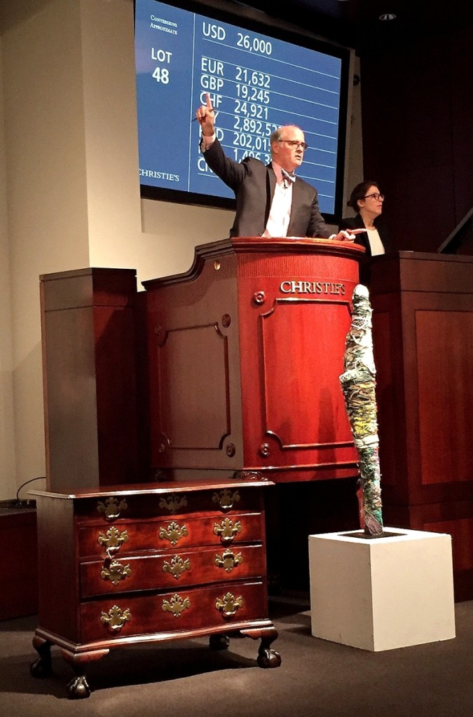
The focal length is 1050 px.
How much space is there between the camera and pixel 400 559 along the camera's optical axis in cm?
389

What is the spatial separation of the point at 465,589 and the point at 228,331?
1.74m

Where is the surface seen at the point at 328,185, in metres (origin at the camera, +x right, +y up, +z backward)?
(0.66, 1.24, -7.57)

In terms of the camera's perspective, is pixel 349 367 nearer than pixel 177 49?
Yes

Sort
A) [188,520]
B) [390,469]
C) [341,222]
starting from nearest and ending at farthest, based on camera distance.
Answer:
1. [188,520]
2. [390,469]
3. [341,222]

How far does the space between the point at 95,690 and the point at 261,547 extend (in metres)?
0.75

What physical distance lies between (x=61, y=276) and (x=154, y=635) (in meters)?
1.95

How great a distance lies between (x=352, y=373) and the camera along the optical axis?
3.96 m

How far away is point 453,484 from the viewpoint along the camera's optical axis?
4754 mm

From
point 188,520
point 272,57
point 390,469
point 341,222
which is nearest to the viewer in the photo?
point 188,520

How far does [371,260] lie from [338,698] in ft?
7.27

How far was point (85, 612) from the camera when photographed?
3.37 metres

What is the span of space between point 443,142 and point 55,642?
5499 millimetres

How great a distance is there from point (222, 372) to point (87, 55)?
2579 mm

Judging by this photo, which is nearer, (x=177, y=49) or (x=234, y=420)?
(x=234, y=420)

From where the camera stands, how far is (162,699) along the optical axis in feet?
10.6

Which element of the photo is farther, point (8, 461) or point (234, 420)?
point (8, 461)

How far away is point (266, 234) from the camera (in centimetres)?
457

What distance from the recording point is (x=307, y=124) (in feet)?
24.3

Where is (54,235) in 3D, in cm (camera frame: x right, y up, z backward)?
(-102, 69, -588)

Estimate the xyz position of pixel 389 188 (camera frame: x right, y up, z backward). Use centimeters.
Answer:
(119, 132, -816)

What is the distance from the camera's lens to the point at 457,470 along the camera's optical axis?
188 inches

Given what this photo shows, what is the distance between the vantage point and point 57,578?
3.51 m
